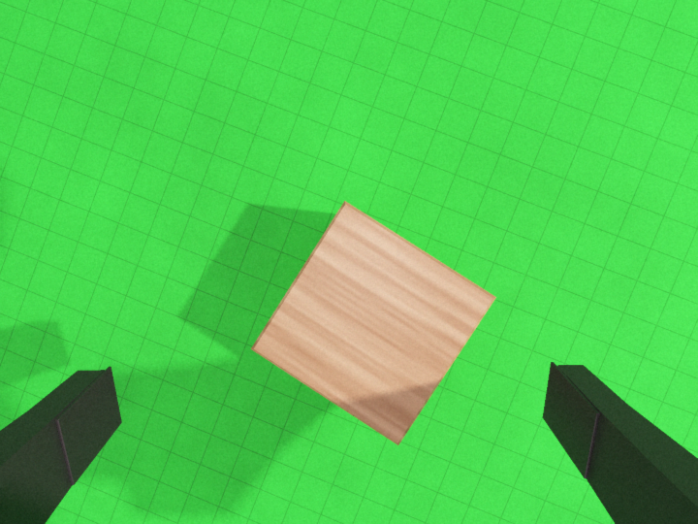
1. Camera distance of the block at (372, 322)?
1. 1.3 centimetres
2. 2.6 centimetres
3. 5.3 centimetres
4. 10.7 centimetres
4
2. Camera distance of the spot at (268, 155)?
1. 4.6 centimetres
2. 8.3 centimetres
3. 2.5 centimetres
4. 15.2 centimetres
4
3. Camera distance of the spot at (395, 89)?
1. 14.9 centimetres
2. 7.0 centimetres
1
